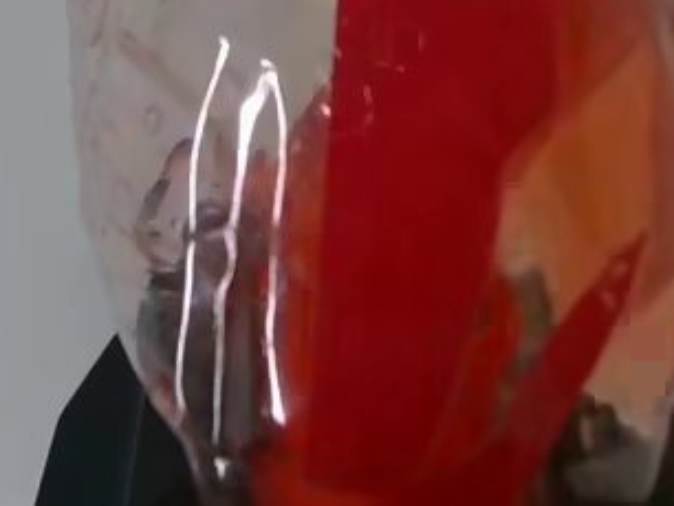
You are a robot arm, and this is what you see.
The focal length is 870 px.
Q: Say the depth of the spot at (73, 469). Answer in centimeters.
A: roughly 6.5cm
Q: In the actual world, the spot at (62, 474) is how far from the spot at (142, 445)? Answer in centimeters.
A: roughly 0.6cm
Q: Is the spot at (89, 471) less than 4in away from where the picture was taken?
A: yes
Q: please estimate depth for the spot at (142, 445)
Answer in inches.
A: roughly 2.6in
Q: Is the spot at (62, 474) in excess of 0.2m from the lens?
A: no
